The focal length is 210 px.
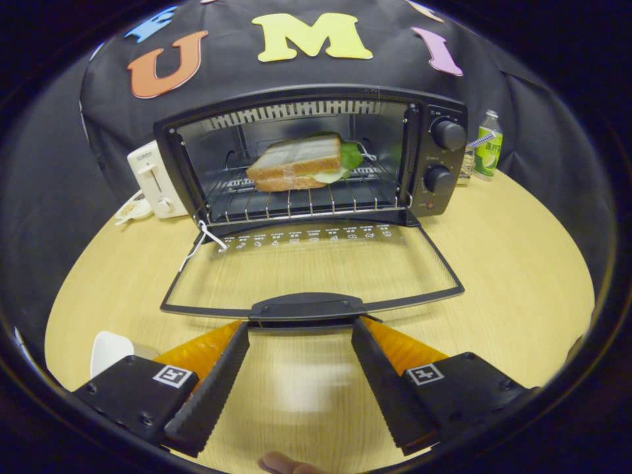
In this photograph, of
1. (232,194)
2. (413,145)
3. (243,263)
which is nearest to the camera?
(413,145)

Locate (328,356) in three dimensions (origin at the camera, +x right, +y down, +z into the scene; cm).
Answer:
(1.2, 10.8, 14.2)

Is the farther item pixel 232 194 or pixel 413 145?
pixel 232 194

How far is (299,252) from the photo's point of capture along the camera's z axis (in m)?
0.235

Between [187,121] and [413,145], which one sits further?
[413,145]

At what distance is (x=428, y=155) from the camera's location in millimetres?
187

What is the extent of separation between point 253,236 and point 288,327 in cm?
15.6

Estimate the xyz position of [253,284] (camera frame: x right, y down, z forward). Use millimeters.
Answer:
(-61, 53, 198)

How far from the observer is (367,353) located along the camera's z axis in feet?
0.345

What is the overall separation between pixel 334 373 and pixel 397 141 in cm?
26.6

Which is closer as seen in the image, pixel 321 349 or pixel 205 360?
pixel 205 360

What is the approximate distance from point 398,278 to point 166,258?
0.925ft

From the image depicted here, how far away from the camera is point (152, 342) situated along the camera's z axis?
0.132 m

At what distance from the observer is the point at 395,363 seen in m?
0.080

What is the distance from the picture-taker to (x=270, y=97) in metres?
0.140

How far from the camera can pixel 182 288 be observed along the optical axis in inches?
7.40

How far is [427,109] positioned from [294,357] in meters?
0.283

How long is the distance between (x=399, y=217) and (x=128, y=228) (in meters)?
0.480

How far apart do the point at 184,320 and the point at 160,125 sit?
8.89 inches

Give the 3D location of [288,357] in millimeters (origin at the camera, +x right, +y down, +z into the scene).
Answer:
(-20, 110, 141)

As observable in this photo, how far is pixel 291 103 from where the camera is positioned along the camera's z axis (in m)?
0.149

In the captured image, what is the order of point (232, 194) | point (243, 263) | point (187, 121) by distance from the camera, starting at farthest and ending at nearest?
point (232, 194)
point (243, 263)
point (187, 121)

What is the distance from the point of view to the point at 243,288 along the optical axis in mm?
192
